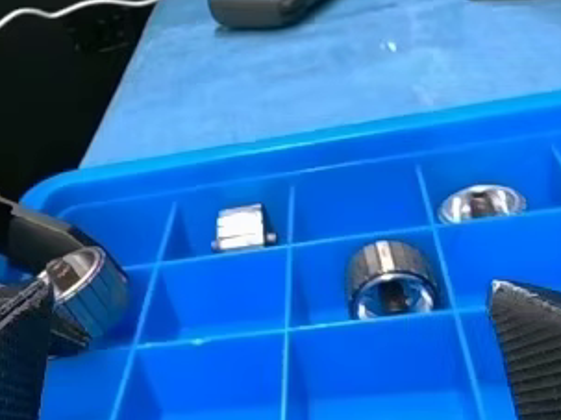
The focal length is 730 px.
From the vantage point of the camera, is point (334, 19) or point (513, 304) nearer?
point (513, 304)

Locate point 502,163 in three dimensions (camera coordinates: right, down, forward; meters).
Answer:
(0.092, -0.019, 0.315)

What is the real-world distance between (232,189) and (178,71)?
0.300 meters

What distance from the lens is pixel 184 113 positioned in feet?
1.678

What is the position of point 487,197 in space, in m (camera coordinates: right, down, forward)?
(0.083, -0.005, 0.306)

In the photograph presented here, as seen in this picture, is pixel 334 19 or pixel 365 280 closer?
pixel 365 280

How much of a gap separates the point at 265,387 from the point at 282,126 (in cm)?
24.4

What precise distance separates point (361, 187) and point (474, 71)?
0.658 feet

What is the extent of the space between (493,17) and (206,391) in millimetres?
418

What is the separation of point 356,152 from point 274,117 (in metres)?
0.167

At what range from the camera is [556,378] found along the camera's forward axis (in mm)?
90

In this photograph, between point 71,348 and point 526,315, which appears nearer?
point 526,315

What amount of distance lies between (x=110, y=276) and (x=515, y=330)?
196 mm

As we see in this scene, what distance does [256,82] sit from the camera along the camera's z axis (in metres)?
0.536

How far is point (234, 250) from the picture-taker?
30.3 cm

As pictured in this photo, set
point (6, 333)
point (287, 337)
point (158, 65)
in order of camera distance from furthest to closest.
1. point (158, 65)
2. point (287, 337)
3. point (6, 333)

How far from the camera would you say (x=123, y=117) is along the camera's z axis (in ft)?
1.725

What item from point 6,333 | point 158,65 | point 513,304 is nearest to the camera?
point 6,333

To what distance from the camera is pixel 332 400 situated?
0.243 metres

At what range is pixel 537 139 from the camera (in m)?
0.310

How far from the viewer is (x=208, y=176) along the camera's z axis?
1.063ft

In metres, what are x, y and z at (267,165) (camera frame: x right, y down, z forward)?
(-0.006, -0.019, 0.322)

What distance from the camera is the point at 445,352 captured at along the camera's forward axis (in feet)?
0.781
